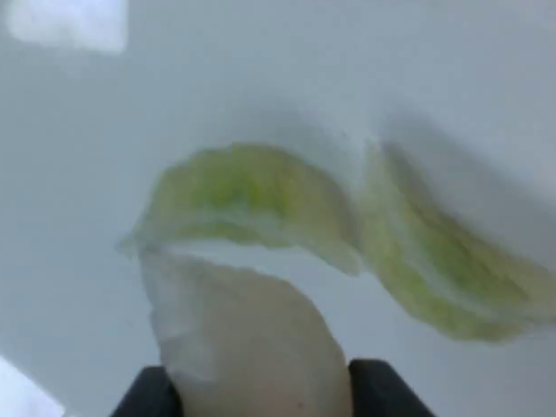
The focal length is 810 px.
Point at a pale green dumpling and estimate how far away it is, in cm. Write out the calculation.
Pixel: (243, 195)
Edges: (152, 191), (351, 215)
Apparent size = √((351 - 152)² + (215 - 191)²) = 200 px
True size ≈ 5.3 cm
Depth = focal length × true size / apparent size = 810 × 5.3 / 200 = 21.5 cm
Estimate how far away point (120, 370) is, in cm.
23.5
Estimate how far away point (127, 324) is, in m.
0.23
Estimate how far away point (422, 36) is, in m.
0.19
